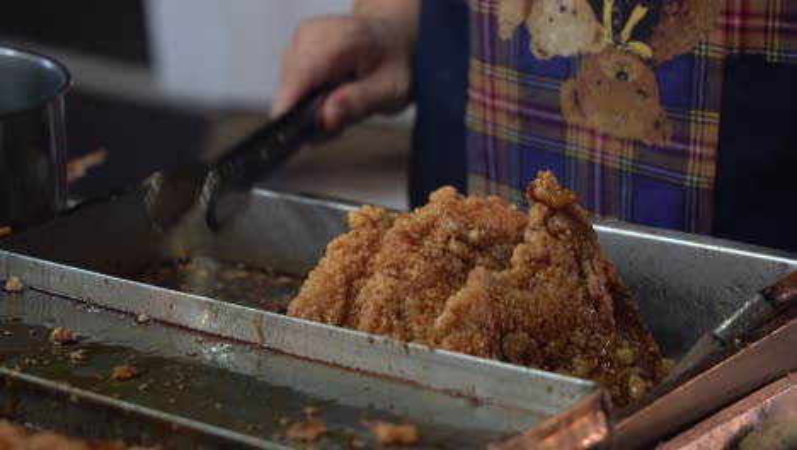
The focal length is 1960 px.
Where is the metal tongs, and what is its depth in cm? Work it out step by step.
Location: (232, 169)
Edges: (150, 220), (332, 87)
Apparent span = √((332 - 150)² + (220 - 87)²) = 225 px
Actual span ≈ 16.8 cm
Depth = focal length × actual span / apparent span = 1960 × 16.8 / 225 = 146.3 cm
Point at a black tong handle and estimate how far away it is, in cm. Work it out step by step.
Location: (273, 142)
Edges: (220, 181), (334, 86)
Apparent span = √((334 - 220)² + (181 - 86)²) = 148 px
Actual span ≈ 11.4 cm
Depth = focal length × actual span / apparent span = 1960 × 11.4 / 148 = 151.0 cm
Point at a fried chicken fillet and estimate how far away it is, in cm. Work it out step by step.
Location: (489, 285)
Edges: (326, 254), (649, 333)
Apparent span = √((649 - 326)² + (333 - 254)²) = 333 px
Actual span ≈ 20.4 cm
Depth = focal length × actual span / apparent span = 1960 × 20.4 / 333 = 120.1 cm
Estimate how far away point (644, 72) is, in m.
1.509
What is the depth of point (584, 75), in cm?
154.3
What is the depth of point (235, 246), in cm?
146.1
